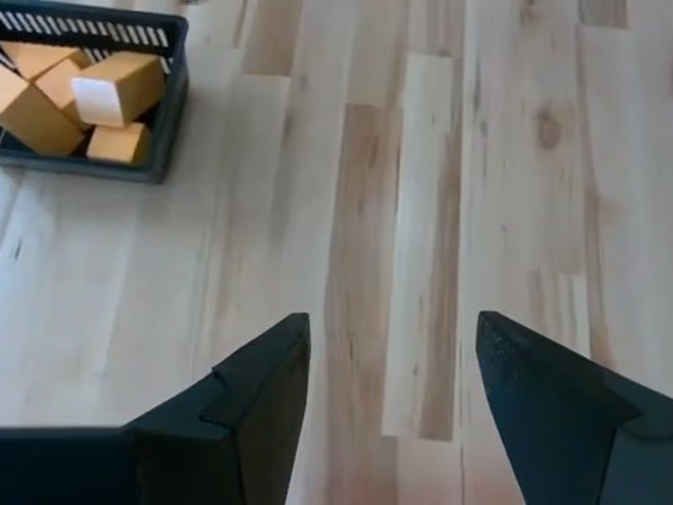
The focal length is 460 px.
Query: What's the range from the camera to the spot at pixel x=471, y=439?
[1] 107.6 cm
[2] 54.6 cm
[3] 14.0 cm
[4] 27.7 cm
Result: 4
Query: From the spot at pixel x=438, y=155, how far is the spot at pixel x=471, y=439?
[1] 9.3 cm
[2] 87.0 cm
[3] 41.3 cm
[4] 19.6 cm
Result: 4
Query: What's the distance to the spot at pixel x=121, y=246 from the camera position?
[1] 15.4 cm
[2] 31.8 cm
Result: 2
